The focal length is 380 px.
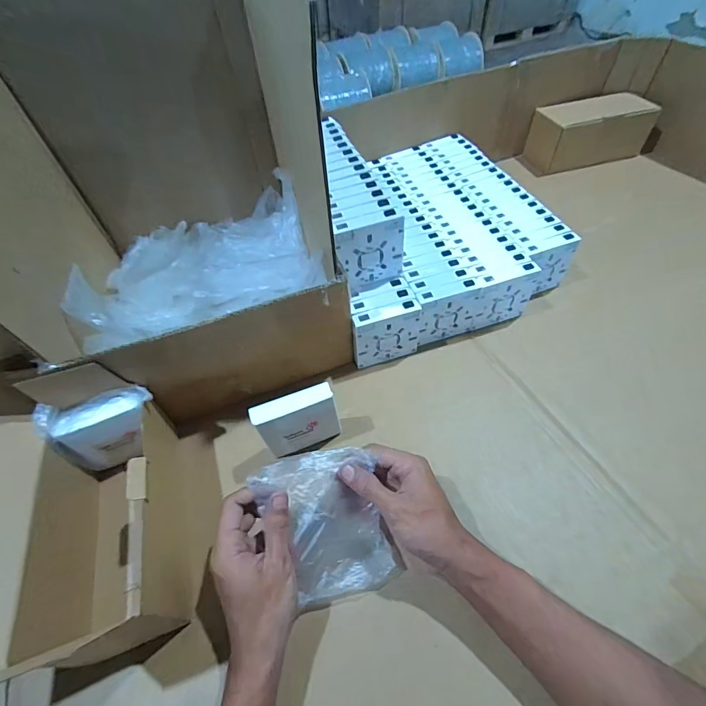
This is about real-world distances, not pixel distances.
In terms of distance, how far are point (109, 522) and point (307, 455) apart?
0.254 meters

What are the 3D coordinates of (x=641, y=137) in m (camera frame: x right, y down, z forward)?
(0.568, -0.425, 0.746)

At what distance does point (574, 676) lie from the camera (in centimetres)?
27.1

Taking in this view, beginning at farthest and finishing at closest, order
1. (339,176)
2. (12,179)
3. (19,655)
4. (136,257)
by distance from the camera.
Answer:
(136,257), (339,176), (12,179), (19,655)

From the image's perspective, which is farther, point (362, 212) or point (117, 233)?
point (117, 233)

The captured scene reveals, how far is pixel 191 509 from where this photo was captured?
41.4 cm

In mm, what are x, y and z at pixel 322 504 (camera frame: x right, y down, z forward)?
(-28, 139, 348)

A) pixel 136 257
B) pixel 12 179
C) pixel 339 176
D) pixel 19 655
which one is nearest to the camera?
pixel 19 655

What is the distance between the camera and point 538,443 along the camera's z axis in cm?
44.8

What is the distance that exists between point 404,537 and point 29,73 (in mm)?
608

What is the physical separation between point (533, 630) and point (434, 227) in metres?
0.479

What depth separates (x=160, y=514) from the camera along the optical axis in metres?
0.389

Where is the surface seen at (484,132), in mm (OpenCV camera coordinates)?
(257, -431, 739)

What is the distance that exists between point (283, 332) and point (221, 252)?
0.631 ft

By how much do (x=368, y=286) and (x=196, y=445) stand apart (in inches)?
11.55

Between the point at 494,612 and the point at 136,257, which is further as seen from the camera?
the point at 136,257

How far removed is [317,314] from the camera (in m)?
0.414

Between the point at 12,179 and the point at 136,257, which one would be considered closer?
the point at 12,179

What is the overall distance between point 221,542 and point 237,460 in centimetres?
14.3

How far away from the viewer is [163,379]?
0.418m

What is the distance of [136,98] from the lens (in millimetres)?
476

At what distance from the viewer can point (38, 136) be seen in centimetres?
43.8

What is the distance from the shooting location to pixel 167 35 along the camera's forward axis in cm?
44.5
